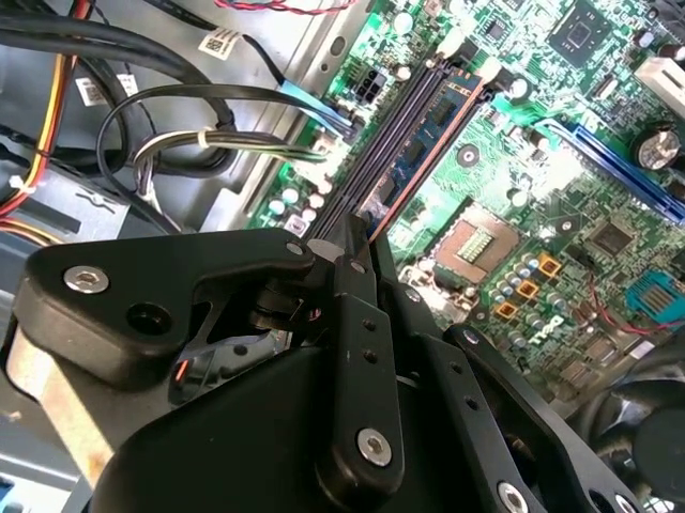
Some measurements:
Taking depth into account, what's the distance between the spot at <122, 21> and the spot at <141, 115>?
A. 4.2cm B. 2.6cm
A
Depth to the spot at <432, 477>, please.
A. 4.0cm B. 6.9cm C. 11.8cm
B
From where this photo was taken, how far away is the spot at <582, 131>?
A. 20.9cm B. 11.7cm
A
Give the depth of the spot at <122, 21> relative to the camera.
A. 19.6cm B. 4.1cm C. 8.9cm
A
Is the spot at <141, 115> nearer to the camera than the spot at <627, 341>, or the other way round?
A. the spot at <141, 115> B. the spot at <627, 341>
A
